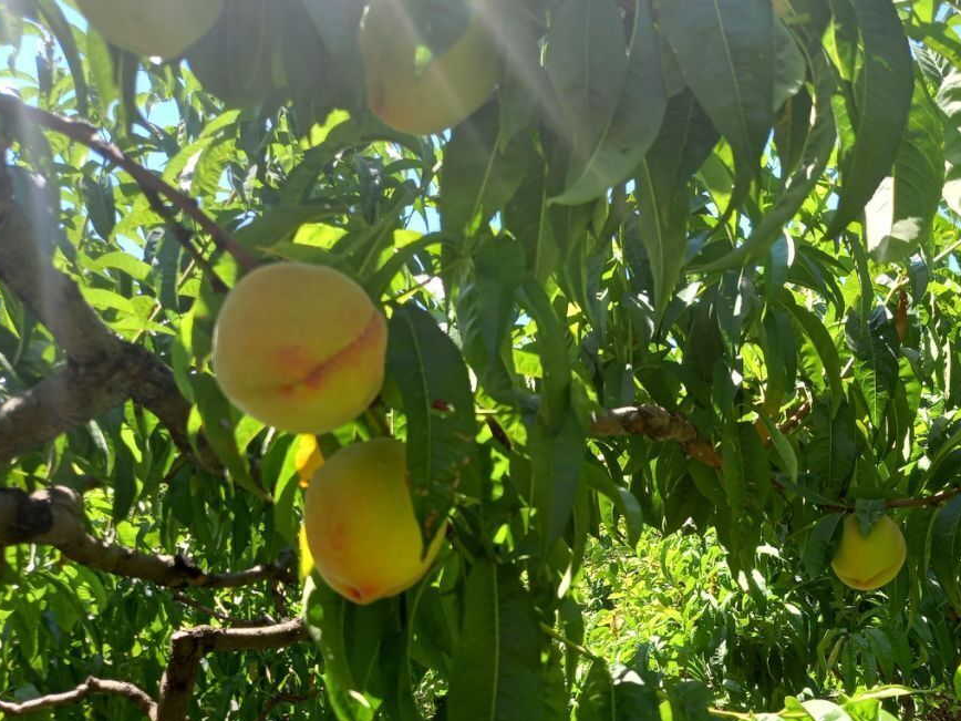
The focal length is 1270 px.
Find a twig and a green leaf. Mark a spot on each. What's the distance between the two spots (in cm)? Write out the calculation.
Twig: pixel (123, 163), depth ≈ 52.7 cm
Green leaf: pixel (432, 411), depth ≈ 51.2 cm
Offset in the image plane ≈ 16.6 cm
Depth offset = 52.7 − 51.2 = 1.5 cm
Distance = √(offset in the image plane² + depth offset²) = √(16.6² + 1.5²) = 16.7 cm
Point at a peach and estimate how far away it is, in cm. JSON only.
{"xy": [300, 348], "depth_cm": 50.8}
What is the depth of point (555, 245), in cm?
51.9
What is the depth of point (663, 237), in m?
0.482
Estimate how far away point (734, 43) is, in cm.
42.8
